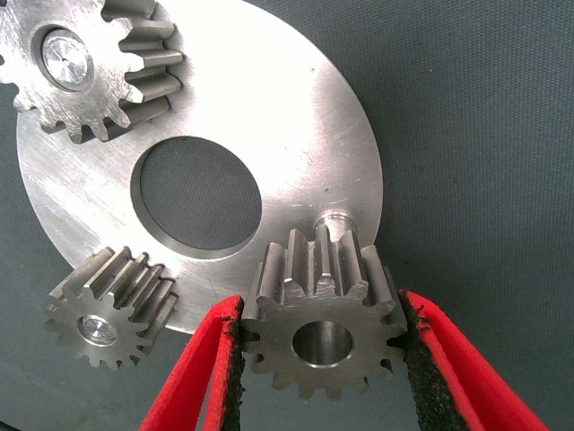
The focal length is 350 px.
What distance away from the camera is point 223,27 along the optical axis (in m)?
0.090

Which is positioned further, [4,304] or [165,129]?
[4,304]

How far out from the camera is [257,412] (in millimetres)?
175

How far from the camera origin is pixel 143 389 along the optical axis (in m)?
0.172

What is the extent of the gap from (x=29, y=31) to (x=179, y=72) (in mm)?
34

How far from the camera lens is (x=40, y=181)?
11.7 centimetres

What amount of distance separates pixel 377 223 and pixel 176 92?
73 millimetres

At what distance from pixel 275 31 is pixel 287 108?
2.0 cm

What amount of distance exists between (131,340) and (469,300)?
124 mm

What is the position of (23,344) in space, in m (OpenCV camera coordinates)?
(-0.127, 0.059, 0.164)

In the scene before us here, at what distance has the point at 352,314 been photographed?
7.9cm

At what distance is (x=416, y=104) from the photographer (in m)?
0.101

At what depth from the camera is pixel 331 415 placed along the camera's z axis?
0.562 feet

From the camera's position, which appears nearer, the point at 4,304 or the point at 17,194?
the point at 17,194

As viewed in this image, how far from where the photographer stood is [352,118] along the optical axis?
0.098 m

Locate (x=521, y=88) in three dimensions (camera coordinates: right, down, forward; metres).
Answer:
(0.066, -0.038, 0.096)

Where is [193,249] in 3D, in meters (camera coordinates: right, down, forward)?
(-0.036, 0.010, 0.131)

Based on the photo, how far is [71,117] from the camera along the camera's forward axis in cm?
8.1

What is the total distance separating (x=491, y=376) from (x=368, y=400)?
0.115 meters

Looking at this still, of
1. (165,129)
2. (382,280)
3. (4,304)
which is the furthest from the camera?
(4,304)

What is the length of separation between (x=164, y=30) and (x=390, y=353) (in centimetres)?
9.7

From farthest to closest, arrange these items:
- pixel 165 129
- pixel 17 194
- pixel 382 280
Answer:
1. pixel 17 194
2. pixel 165 129
3. pixel 382 280

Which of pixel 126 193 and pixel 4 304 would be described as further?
pixel 4 304
